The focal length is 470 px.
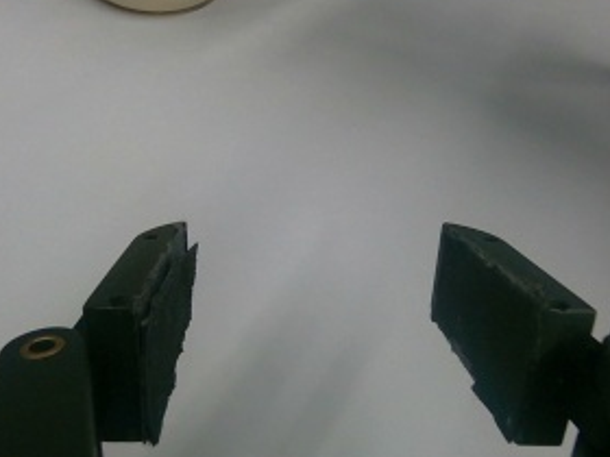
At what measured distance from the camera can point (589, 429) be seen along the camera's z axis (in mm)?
69

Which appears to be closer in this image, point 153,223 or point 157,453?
point 157,453

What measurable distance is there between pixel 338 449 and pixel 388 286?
74 mm

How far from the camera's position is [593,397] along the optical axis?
69mm

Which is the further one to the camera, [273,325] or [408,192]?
[408,192]

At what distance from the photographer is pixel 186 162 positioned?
23.6 centimetres

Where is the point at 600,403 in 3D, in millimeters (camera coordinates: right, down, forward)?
(41, 24, 68)

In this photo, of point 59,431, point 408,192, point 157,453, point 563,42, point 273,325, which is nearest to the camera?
point 59,431

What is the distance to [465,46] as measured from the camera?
0.34 meters

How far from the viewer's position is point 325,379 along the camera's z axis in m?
0.18

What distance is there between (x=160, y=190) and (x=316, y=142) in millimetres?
89

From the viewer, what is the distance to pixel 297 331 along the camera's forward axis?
7.67 inches

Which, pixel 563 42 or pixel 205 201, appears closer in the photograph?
pixel 205 201

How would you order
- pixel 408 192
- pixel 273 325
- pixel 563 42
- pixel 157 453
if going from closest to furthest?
pixel 157 453
pixel 273 325
pixel 408 192
pixel 563 42

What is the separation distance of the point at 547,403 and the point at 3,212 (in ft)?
0.71

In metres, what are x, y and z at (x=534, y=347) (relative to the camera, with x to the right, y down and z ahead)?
(0.034, 0.018, 0.072)

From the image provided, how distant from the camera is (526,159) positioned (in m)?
0.28

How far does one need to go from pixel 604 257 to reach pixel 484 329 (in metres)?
0.20

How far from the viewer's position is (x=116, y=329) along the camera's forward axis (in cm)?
6.8

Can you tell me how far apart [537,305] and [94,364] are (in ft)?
0.22

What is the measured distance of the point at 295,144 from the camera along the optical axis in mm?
256

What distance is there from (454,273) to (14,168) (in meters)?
0.21

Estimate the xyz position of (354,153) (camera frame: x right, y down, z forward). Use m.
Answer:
(0.026, -0.041, 0.260)
